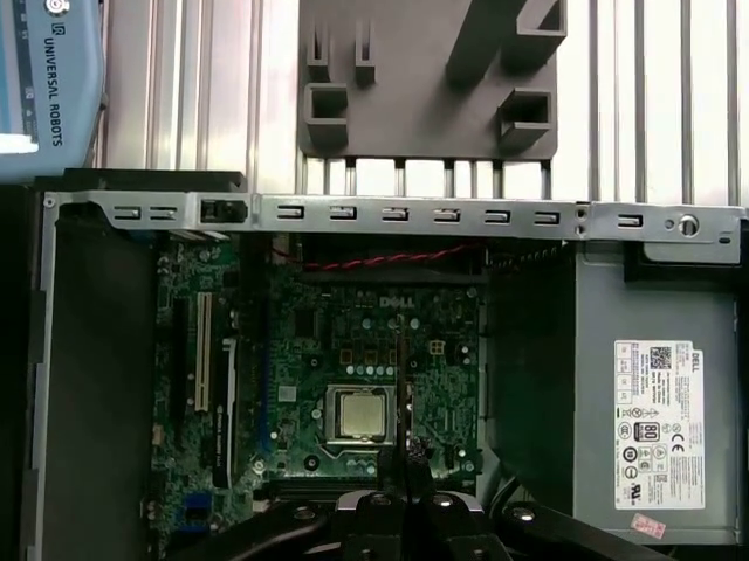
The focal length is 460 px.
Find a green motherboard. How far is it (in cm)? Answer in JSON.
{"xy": [300, 417], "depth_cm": 34.7}
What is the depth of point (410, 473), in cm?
13.7
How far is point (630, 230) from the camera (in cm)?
20.2
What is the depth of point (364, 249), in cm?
21.0
